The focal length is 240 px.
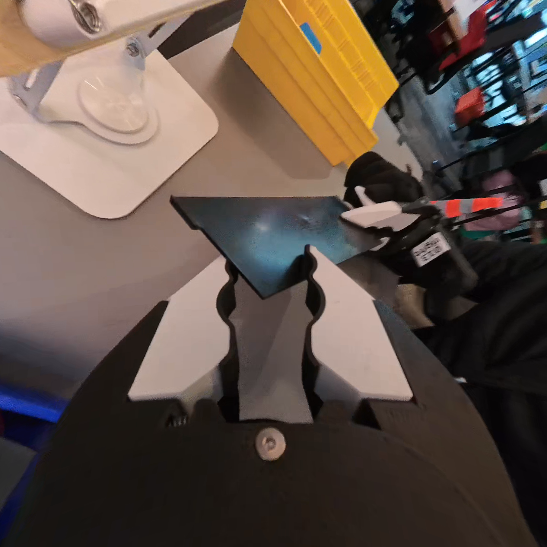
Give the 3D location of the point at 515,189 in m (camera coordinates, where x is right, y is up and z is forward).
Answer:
(1.905, 0.664, 1.936)

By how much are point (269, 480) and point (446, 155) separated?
428.4 centimetres

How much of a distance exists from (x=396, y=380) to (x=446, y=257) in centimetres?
28.6

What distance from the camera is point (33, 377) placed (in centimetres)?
20.0

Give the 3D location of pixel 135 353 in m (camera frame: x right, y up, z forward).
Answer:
(-0.041, -0.024, 0.072)

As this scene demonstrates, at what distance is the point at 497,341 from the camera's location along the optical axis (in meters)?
0.39

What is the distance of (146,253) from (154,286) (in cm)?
3.7

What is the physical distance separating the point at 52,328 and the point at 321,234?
0.802 feet

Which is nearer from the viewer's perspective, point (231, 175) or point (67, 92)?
point (67, 92)

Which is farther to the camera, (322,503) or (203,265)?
(203,265)

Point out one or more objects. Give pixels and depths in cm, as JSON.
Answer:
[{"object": "white stand", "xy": [107, 148], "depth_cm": 25.9}, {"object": "dark flat plate", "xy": [264, 233], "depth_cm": 14.7}]

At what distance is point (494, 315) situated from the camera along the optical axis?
1.333 feet

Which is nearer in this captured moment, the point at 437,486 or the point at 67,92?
the point at 437,486

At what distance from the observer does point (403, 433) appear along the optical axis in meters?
0.05

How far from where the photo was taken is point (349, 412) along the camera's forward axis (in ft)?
0.21

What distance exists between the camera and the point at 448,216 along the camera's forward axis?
1.46 metres

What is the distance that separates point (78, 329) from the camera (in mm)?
221

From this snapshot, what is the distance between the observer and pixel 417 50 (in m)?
1.83
